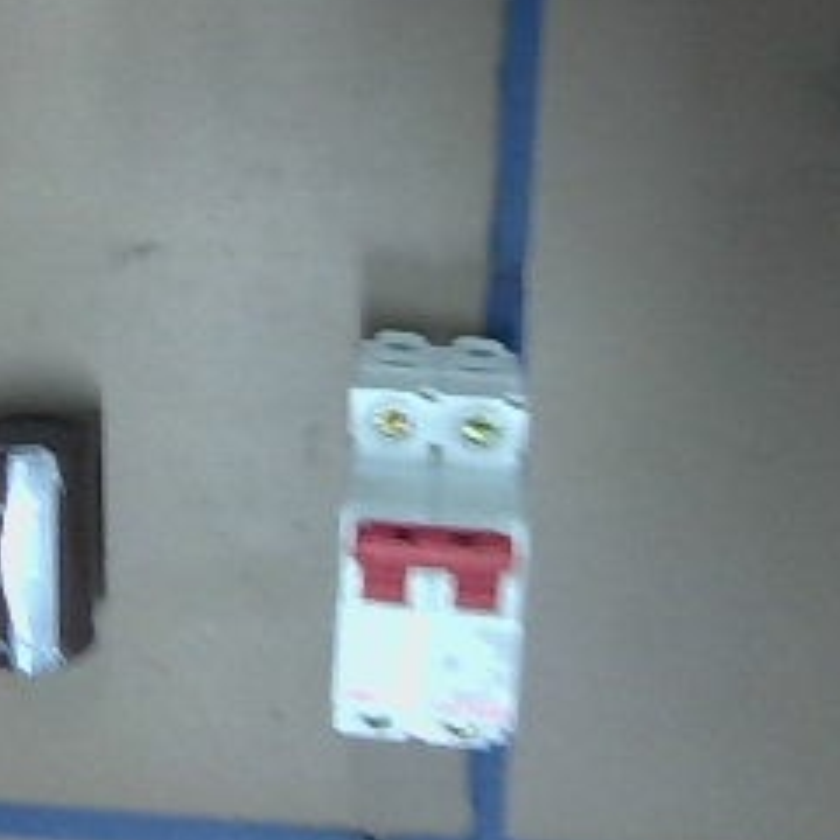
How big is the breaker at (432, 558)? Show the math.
True size ≈ 8.2 cm
Endpoints: (424, 738), (443, 347)
Size in pixels = sqrt((443 - 424)^2 + (738 - 347)^2) = 391 px
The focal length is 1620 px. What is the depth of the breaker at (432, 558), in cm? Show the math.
Depth = focal length * true size / size in pixels = 1620 * 8.2 / 391 = 34.0 cm
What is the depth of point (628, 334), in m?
0.367
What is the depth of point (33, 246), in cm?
37.5
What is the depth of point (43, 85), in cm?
36.7
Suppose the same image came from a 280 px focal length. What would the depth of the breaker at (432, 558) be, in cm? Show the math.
Depth = focal length * true size / size in pixels = 280 * 8.2 / 391 = 5.9 cm
